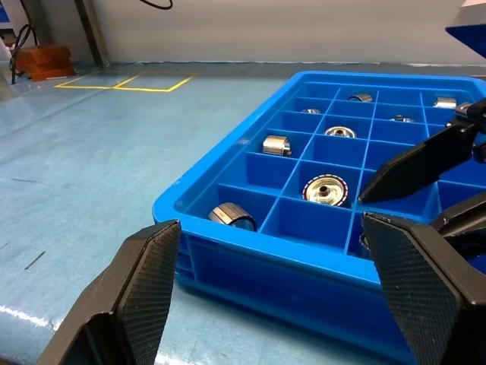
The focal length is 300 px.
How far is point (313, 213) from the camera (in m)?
0.218
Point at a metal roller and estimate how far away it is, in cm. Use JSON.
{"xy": [228, 213], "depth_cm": 20.4}
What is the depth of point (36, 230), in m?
0.274
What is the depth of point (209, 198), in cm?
22.8
